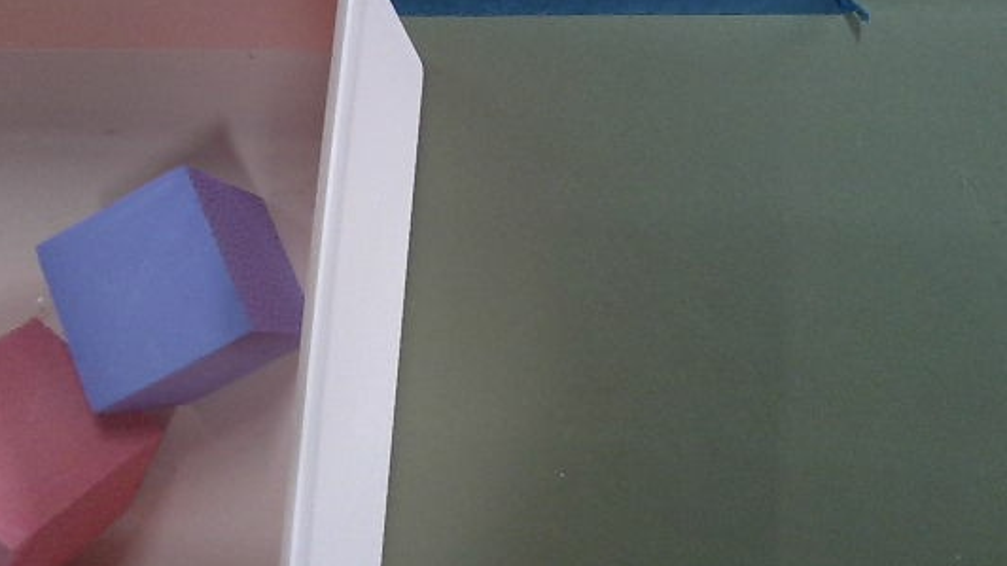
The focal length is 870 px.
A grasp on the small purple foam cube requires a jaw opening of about 8.2 centimetres.
